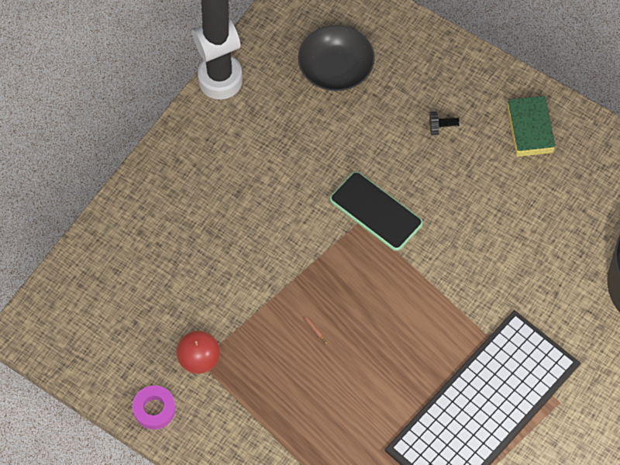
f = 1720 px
**Question:** For this photo, is the keyboard seen at (487, 399) or the point at (89, 463) closer to the camera?
A. the point at (89, 463)
B. the keyboard seen at (487, 399)
**Answer:** B.

**Question:** Which is closer to the camera if you compare the bowl seen at (335, 57) and the point at (194, 51)?
A. the bowl seen at (335, 57)
B. the point at (194, 51)
**Answer:** A.

**Question:** Please report the distance between the lens and the bolt seen at (441, 122).
A. 568cm
B. 1166cm
C. 135cm
D. 276cm
**Answer:** D.

**Question:** Tell me how far into the scene the point at (127, 181) sits, measured from the camera.
A. 185cm
B. 275cm
C. 606cm
D. 408cm
**Answer:** B.

**Question:** Give me the depth of the point at (232, 132).
A. 570cm
B. 66cm
C. 136cm
D. 278cm
**Answer:** D.

**Question:** From the camera, how far is the point at (151, 253)?
A. 383cm
B. 189cm
C. 269cm
**Answer:** C.

